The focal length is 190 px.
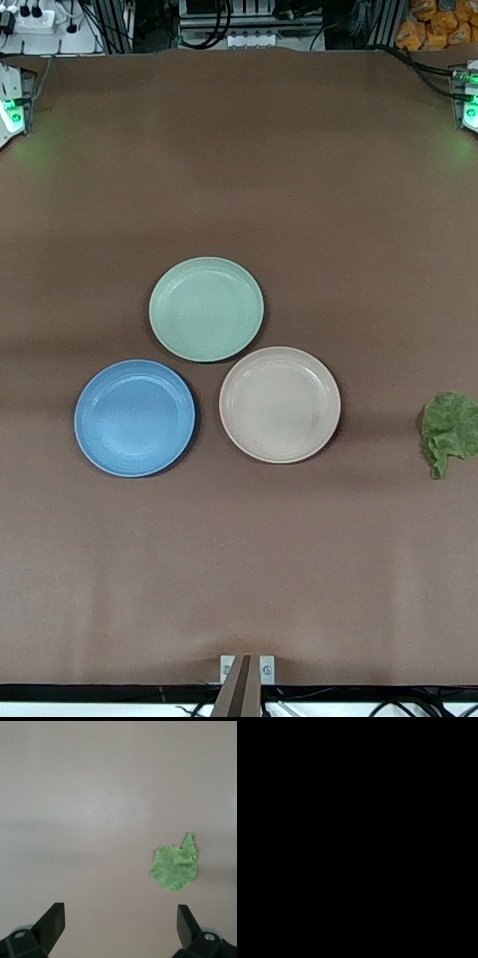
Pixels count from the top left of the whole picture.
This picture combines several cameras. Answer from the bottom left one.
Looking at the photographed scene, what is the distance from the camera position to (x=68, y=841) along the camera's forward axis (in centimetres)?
52.5

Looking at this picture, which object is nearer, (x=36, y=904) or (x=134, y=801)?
(x=134, y=801)

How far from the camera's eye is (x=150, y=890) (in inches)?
18.91

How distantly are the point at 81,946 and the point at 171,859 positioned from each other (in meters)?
0.356

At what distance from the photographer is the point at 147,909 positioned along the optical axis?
48.6 centimetres

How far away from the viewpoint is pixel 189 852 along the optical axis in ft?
1.429

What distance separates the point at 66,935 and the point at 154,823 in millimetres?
403

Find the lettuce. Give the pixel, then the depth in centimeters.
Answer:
(175, 869), 45.4 centimeters

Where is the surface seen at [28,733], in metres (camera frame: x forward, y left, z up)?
(0.528, 0.240, 0.282)

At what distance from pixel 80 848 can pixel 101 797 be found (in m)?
0.146

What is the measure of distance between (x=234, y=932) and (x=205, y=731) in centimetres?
47.9

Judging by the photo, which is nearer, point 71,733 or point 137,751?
point 137,751

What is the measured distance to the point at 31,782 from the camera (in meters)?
0.538

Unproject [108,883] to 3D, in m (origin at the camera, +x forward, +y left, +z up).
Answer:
(0.507, 0.026, -0.117)

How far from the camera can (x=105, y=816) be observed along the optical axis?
49.3 cm

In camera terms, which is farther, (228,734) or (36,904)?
(36,904)

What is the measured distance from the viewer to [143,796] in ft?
1.527

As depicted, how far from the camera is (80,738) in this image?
0.493 metres
